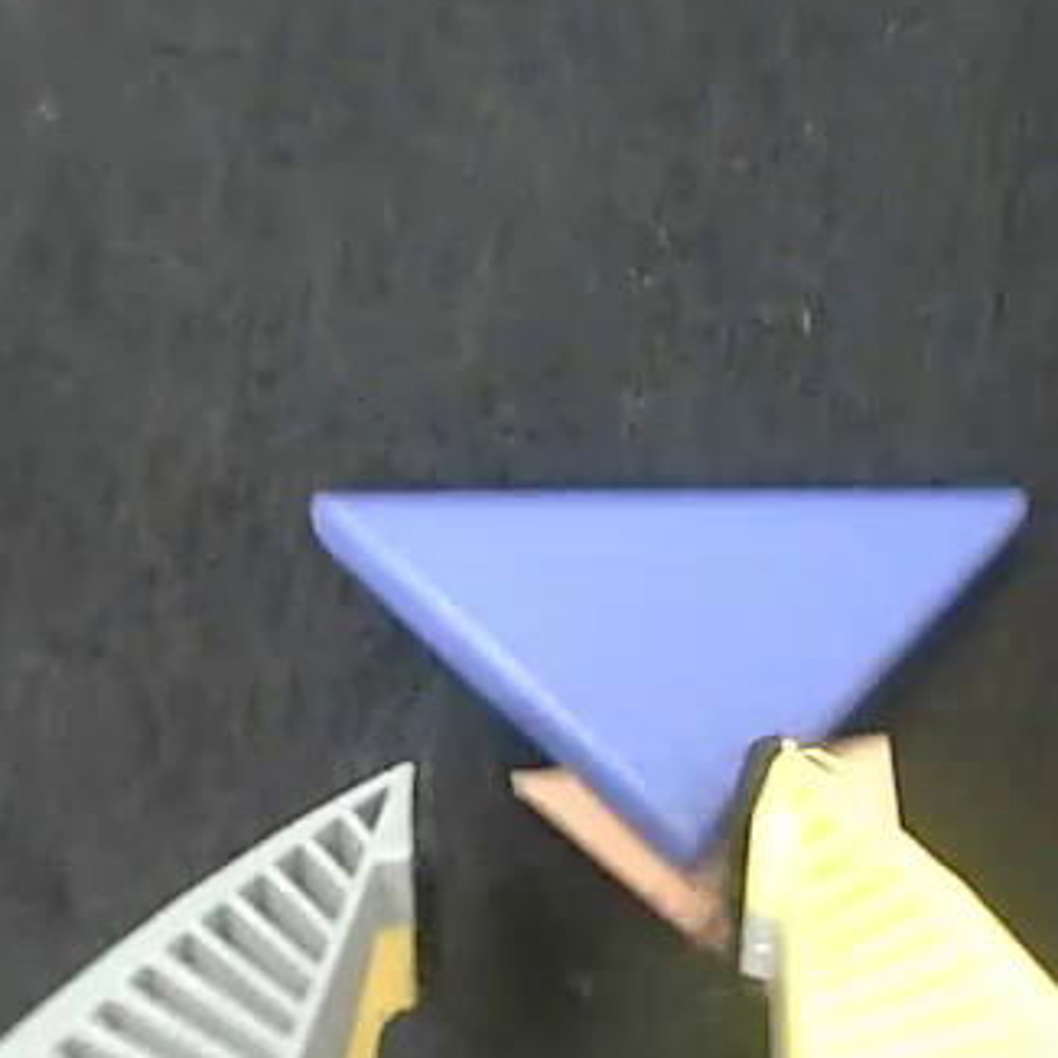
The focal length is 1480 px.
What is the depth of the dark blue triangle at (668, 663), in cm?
13.8
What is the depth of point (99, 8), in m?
0.144
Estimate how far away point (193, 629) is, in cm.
14.1
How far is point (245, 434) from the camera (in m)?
0.142
